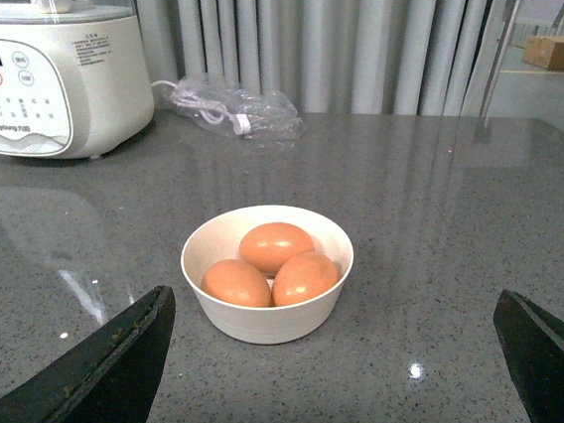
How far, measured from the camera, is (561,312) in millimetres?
282

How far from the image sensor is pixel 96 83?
0.47 metres

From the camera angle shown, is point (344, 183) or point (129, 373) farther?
point (344, 183)

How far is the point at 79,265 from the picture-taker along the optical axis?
0.34m

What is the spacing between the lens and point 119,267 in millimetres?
336

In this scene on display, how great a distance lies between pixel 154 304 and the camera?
90 mm

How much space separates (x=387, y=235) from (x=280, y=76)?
0.43 metres

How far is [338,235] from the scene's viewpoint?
0.29 metres

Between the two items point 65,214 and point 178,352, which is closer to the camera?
point 178,352

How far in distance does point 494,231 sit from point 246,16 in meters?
0.50

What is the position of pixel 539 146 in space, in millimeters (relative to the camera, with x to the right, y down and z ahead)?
(385, -97, 573)

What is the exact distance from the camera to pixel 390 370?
0.24 meters

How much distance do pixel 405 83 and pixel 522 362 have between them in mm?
687

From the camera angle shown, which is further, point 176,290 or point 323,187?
point 323,187

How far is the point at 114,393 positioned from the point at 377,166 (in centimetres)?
47.8

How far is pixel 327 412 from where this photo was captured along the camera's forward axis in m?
0.22

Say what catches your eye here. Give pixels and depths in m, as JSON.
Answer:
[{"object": "white bowl", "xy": [267, 311], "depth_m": 0.229}, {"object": "uppermost egg", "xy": [275, 247], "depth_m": 0.293}]

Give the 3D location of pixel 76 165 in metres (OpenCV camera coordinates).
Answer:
(-0.266, -0.060, 0.521)
